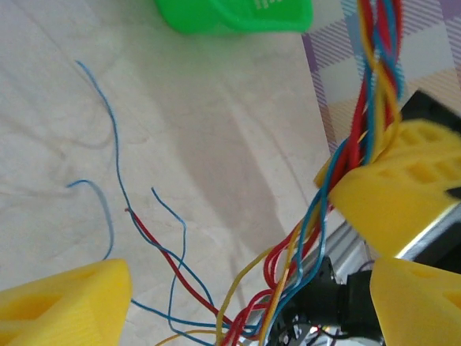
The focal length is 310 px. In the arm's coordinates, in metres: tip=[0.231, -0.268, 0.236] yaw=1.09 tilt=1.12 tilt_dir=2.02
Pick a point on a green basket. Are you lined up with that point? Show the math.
Green basket: pixel (208, 0)
Spot straight below the gripper: (14, 272)
Gap right in the picture ≈ 0.073 m
Gap up in the picture ≈ 0.241 m
Picture right, in the arm's axes = (cos(yaw), sin(yaw)) = (cos(1.09), sin(1.09)) = (0.462, 0.887)
Picture up, in the arm's axes = (-sin(yaw), cos(yaw)) = (-0.887, 0.462)
Move = gap right × picture right + gap up × picture up = 0.073 × (0.462, 0.887) + 0.241 × (-0.887, 0.462) = (-0.180, 0.176) m
Goal = tip + move = (0.231, -0.268) + (-0.180, 0.176) = (0.051, -0.092) m
Distance to move = √((-0.180)² + 0.176²) = 0.252 m
Lined up (within 0.02 m)? 0.252 ≥ 0.02, so no
